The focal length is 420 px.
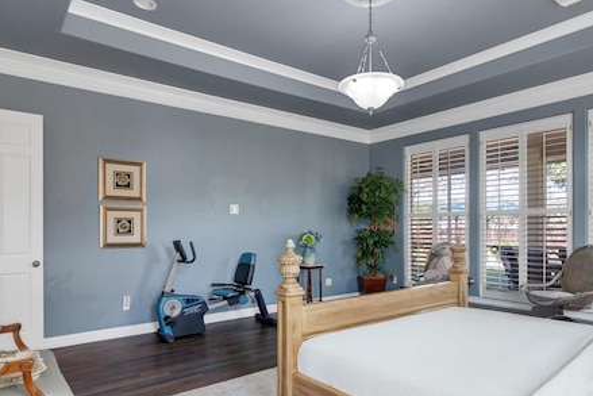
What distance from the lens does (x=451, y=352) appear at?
201cm

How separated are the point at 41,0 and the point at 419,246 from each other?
17.1 feet

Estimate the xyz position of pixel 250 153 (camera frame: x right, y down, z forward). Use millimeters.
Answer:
(-599, -573, 5632)

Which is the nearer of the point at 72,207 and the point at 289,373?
the point at 289,373

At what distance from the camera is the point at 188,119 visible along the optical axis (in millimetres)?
5145

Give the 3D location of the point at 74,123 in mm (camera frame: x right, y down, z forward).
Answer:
(-2246, -738, 4428)

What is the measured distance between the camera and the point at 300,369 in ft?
7.58

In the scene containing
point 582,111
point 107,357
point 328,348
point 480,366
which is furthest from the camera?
point 582,111

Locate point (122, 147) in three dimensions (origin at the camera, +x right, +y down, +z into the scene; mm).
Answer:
(-1878, -524, 4665)

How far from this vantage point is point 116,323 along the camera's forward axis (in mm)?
4483

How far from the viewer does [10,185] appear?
155 inches

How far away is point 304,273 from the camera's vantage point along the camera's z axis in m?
6.05

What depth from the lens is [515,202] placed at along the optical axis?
507 centimetres

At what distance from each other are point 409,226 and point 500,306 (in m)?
1.78

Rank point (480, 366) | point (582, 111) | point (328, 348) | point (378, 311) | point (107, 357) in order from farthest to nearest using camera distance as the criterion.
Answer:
point (582, 111)
point (107, 357)
point (378, 311)
point (328, 348)
point (480, 366)

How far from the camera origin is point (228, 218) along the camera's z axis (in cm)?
537

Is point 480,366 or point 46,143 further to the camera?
point 46,143

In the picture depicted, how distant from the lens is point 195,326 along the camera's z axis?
14.8ft

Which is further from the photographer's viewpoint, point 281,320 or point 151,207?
point 151,207

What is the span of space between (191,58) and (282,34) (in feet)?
3.11

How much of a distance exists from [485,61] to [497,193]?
1.68 meters

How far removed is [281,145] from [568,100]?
3.51 metres

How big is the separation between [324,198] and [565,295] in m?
3.45
